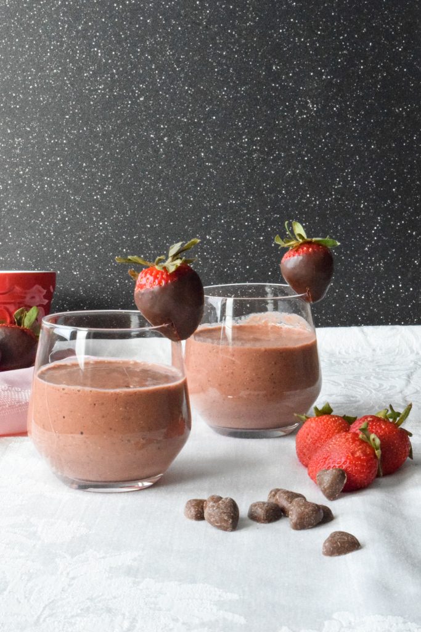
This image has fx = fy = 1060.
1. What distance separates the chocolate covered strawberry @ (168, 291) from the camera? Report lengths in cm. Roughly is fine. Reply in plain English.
The camera is separated from the chocolate covered strawberry @ (168, 291) by 55 cm.
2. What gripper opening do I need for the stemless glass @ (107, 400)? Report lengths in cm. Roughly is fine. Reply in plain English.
The stemless glass @ (107, 400) measures 8 cm across.
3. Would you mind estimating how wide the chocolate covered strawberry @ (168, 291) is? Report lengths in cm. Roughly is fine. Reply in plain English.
The real width of the chocolate covered strawberry @ (168, 291) is roughly 4 cm.
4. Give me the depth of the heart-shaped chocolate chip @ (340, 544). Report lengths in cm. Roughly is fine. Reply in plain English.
The heart-shaped chocolate chip @ (340, 544) lies at roughly 49 cm from the camera.
